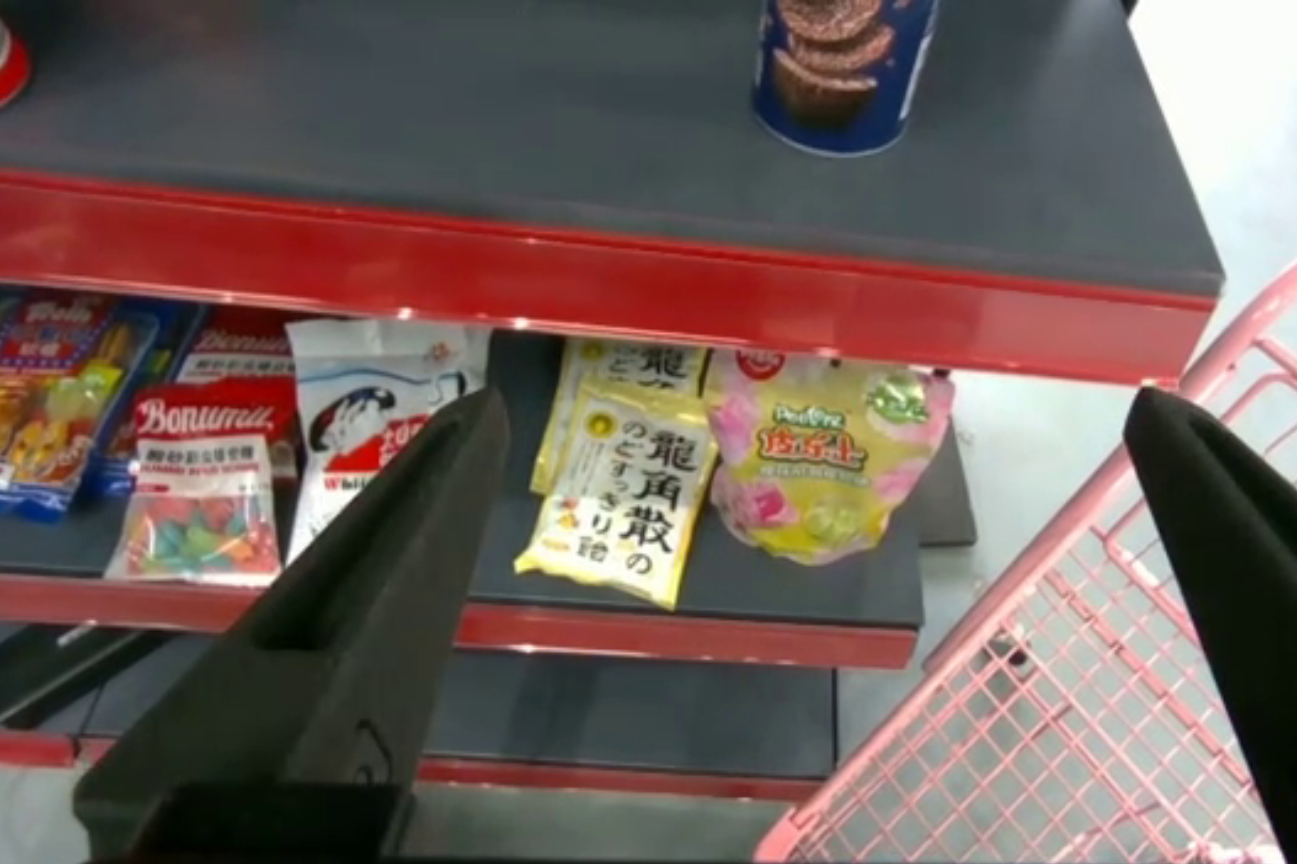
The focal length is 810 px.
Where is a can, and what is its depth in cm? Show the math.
Position in the image: (842, 48)
Edges: (756, 78), (916, 78)
Span in pixels = 916 − 756 = 160 px
Real span ≈ 5.9 cm
Depth = focal length × real span ÷ span in pixels = 810 × 5.9 ÷ 160 = 29.9 cm
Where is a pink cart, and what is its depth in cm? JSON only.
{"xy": [1052, 759], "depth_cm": 111.2}
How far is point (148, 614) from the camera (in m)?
0.643
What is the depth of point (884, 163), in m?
0.317
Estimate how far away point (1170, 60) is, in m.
2.084
